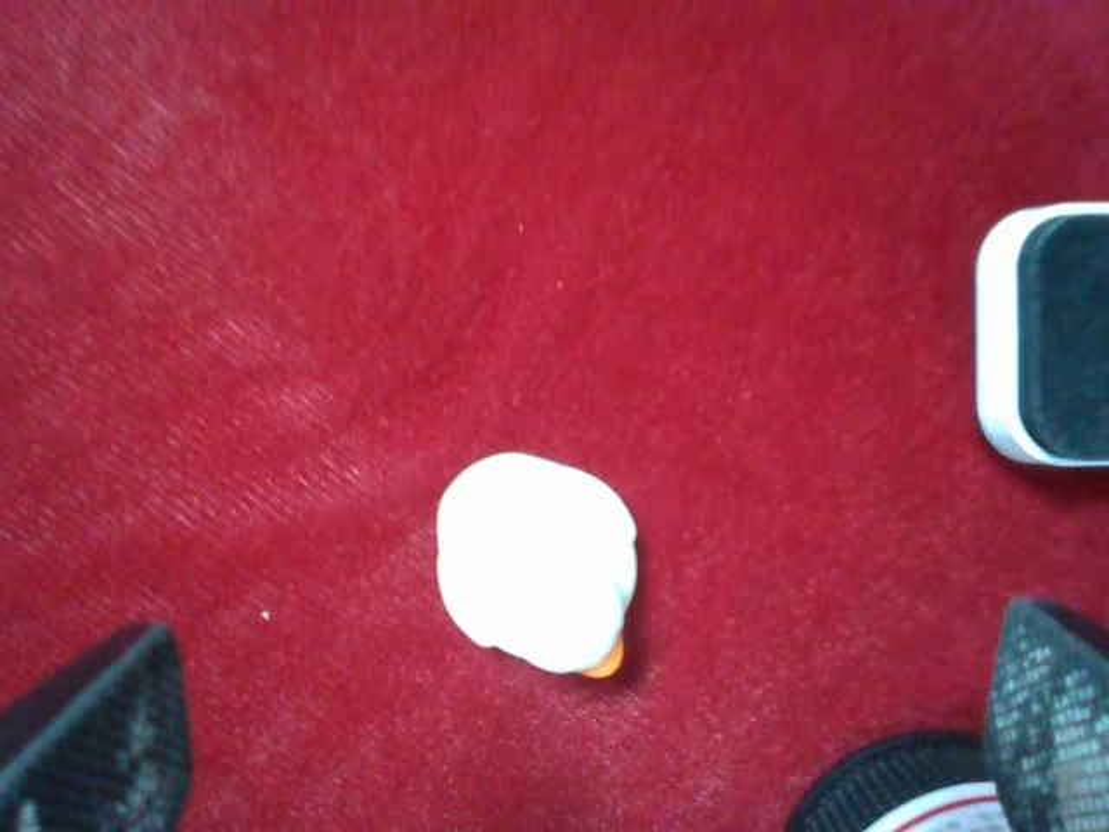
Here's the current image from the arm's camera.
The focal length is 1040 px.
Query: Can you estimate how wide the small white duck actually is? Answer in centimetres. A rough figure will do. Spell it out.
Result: five centimetres
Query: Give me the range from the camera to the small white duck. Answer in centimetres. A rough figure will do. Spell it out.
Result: twenty-two centimetres
